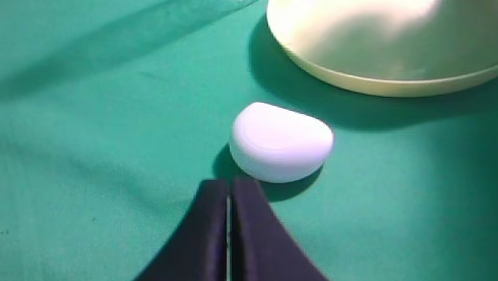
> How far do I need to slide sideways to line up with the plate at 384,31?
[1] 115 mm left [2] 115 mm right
2
